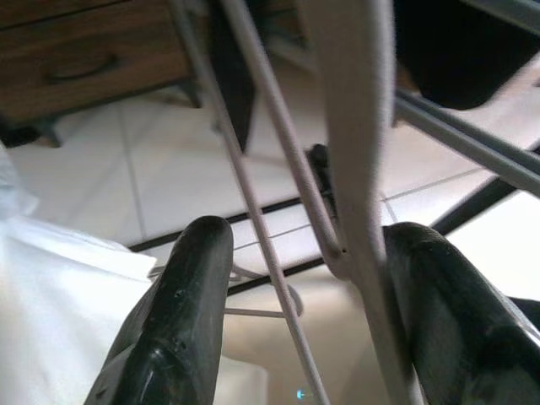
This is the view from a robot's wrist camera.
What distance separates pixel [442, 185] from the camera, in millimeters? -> Around 860 mm.
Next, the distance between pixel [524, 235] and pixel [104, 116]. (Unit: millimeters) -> Somewhere around 1099 mm.
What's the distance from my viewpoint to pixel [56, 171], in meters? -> Approximately 0.86 m.
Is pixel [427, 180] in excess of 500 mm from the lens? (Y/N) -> Y.
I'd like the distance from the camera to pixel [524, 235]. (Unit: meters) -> Somewhere near 0.80 m.
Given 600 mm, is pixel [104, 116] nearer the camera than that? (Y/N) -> N.
